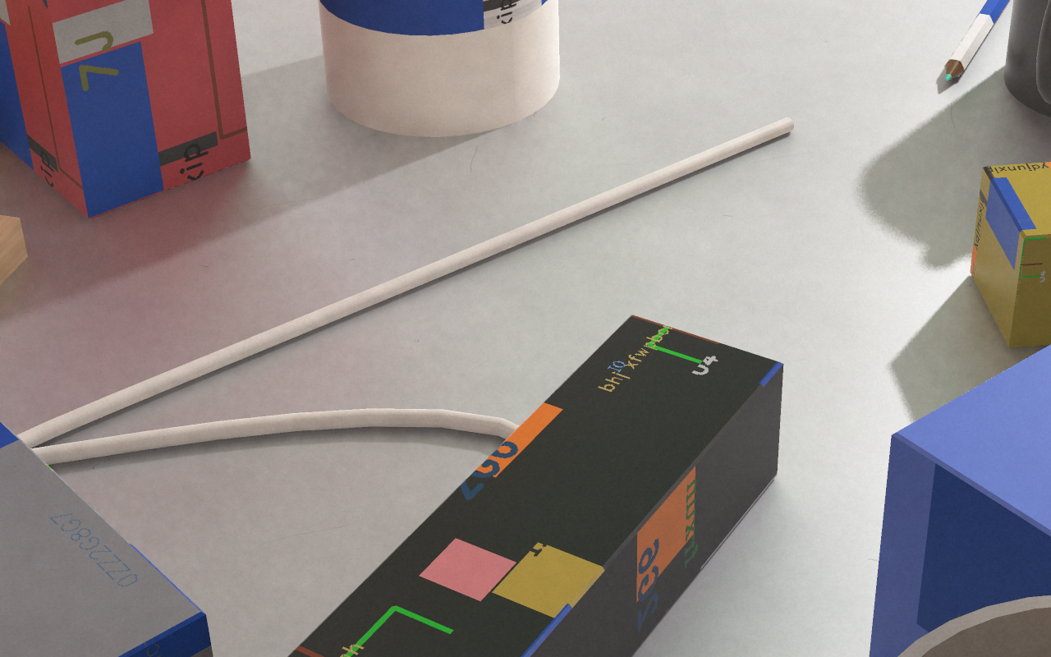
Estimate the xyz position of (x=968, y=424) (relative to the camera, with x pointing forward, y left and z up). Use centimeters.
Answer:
(43.0, -9.9, -2.1)

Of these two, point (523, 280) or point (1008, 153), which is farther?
point (1008, 153)

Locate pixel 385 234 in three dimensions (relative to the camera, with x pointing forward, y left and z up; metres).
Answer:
(0.637, 0.046, 0.031)

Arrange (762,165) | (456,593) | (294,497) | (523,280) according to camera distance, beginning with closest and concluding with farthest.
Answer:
(456,593) < (294,497) < (523,280) < (762,165)

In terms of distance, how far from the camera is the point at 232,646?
1.570 feet

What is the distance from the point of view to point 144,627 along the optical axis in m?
0.42

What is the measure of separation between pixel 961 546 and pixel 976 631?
0.295ft

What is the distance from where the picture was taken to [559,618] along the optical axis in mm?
428

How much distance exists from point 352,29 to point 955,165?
0.21m

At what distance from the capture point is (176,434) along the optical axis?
1.782 feet

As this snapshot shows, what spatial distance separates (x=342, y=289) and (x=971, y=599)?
0.825ft

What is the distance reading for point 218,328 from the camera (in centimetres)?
59.4

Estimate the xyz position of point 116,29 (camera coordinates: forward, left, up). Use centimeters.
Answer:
(62.3, 13.3, 9.7)

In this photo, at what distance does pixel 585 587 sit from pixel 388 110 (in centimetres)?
29.4

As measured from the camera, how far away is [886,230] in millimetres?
630

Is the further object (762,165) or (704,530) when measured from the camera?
(762,165)

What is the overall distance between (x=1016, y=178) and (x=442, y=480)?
0.647 ft

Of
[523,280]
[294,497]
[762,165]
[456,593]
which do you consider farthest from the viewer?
[762,165]

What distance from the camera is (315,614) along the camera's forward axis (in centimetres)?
48.7

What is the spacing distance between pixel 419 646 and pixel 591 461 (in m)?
0.07

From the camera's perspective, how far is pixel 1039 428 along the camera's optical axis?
428 mm

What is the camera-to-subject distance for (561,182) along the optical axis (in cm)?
66.1
